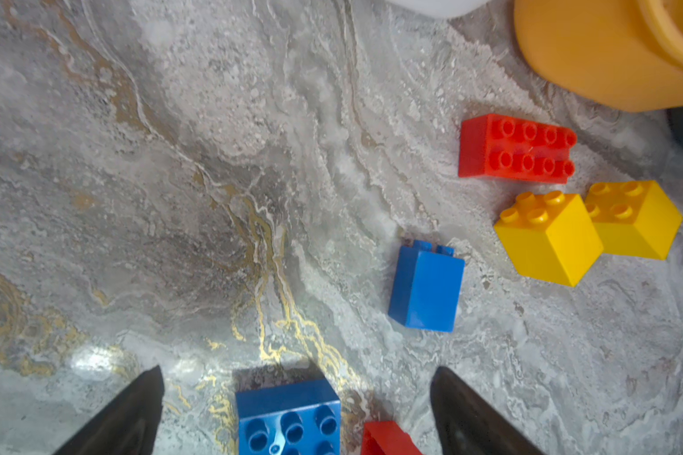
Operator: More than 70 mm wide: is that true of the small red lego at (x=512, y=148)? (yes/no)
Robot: no
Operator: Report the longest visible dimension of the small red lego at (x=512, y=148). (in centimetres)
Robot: 6.8 cm
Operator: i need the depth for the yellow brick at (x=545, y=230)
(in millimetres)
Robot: 161 mm
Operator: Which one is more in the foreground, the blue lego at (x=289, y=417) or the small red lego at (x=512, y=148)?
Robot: the blue lego
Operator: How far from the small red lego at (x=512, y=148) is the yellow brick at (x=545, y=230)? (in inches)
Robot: 1.8 in
